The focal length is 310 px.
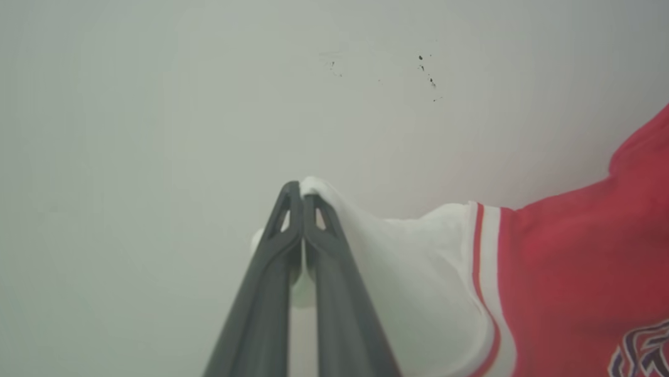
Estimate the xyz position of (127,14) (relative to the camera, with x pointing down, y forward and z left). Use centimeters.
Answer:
(-18.4, 29.6, 21.9)

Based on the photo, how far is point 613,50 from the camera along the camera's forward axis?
0.35 m

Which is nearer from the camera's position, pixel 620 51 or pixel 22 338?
pixel 22 338

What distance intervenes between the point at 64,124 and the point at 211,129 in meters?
0.15

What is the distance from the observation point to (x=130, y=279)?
11.97 inches

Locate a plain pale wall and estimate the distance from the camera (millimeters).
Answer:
(168, 76), 303 millimeters

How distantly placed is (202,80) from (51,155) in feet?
0.57

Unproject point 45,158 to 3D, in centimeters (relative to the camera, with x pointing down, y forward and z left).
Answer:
(-3.0, 29.1, 29.9)

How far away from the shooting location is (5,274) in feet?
0.95

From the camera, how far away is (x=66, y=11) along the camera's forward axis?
28.7cm

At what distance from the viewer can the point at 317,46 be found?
1.051 ft

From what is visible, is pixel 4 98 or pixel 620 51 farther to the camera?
pixel 620 51

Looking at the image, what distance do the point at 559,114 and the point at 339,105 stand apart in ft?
0.85

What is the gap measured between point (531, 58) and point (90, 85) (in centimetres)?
48.2

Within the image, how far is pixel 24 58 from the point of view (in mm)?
283

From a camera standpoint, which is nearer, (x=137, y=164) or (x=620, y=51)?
(x=137, y=164)

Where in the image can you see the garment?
(595, 277)

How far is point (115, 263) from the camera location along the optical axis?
30.1cm

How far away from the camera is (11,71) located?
282mm
